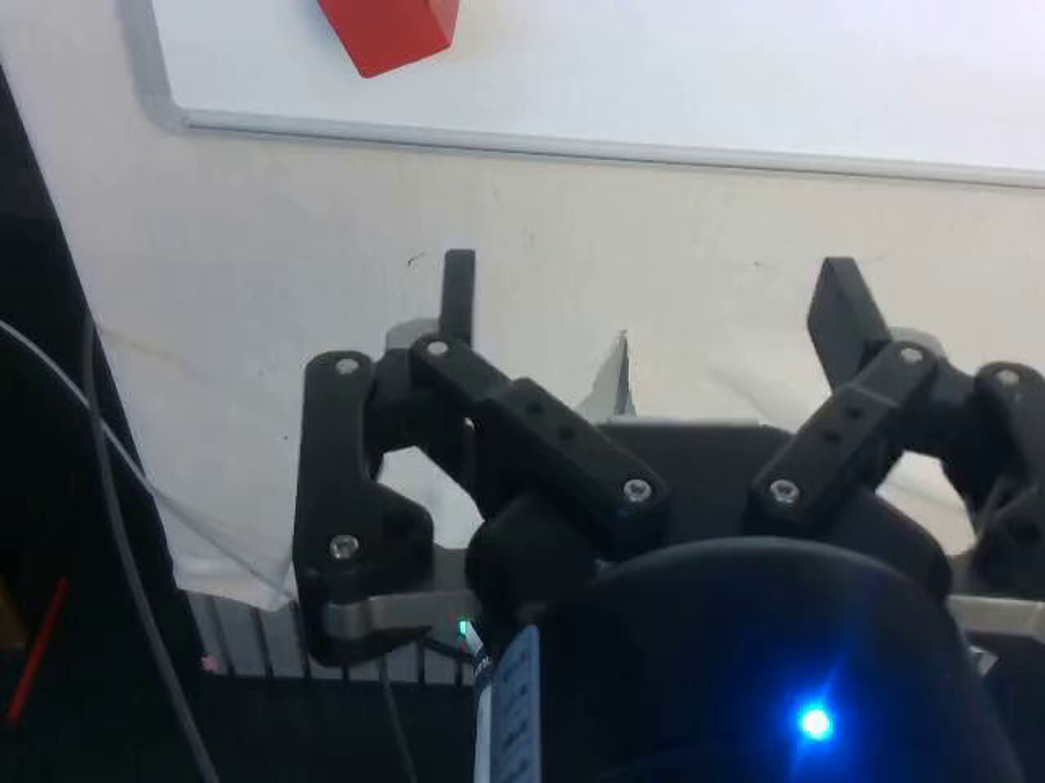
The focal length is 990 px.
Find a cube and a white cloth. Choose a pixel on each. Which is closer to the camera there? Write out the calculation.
Cube: at (394, 33), depth ≈ 47.9 cm
White cloth: at (296, 327), depth ≈ 70.2 cm
Comparison: 47.9 < 70.2
Answer: cube
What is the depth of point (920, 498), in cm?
82.1
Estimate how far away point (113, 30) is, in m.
0.545
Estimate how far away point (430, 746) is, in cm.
105.8
